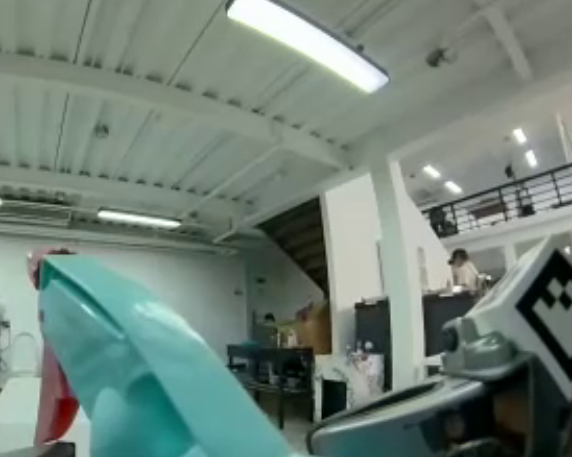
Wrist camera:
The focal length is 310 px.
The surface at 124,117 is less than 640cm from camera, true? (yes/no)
yes
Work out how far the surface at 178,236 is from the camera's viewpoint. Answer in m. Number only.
4.87
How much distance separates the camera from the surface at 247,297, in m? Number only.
5.52
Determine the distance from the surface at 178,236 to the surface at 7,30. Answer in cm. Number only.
380
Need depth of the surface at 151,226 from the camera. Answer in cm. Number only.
460
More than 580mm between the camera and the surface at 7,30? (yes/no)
yes
